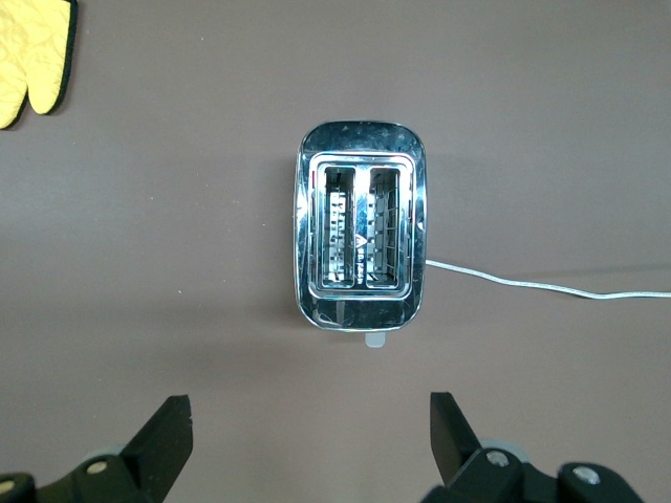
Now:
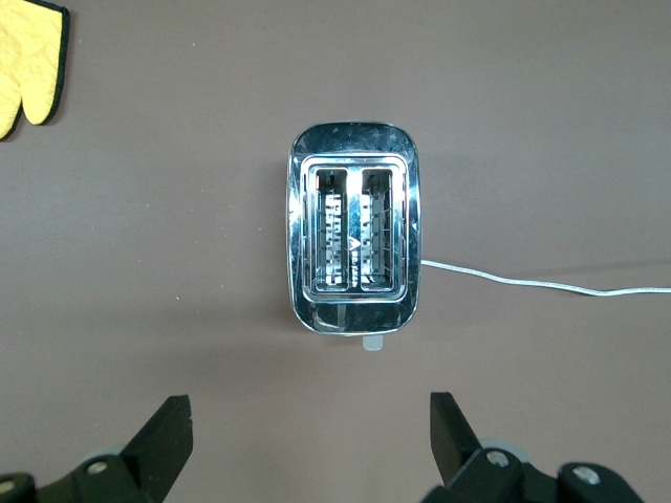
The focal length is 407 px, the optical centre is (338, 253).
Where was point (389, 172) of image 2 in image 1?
[396, 171]
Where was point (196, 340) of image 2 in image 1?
[197, 333]
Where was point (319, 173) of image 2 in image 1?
[327, 170]
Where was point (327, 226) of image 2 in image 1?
[332, 224]
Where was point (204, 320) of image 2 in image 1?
[206, 314]
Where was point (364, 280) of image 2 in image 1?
[368, 277]
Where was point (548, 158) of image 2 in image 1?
[551, 162]
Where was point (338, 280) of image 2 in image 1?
[341, 277]
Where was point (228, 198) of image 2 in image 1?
[232, 193]
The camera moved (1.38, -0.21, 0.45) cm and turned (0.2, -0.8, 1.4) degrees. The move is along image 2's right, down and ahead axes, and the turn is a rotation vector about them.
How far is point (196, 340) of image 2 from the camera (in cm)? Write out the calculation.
Match in image 1: (197, 333)
Lens distortion: small
With the camera's turn undone = (197, 333) rotated by (-0.2, 0.8, -1.4) degrees = (205, 337)
Shift in x = 205 − 196 = 9 px, too small to triangulate
Depth ≈ 65.1 cm
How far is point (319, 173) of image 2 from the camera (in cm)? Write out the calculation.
Match in image 1: (327, 170)
Lens distortion: small
With the camera's turn undone = (327, 170) rotated by (-0.2, 0.8, -1.4) degrees = (331, 172)
Shift in x = 331 − 319 = 12 px
Pixels from centre = 331 − 338 = -7 px
Depth = (focal length × move right − pixels from centre × move ahead) ÷ shift = (407 × 1.38 − (-7) × 0.45) ÷ 12 = (561.66 − (-3.15)) ÷ 12 = 564.81 ÷ 12 = 47.1 cm
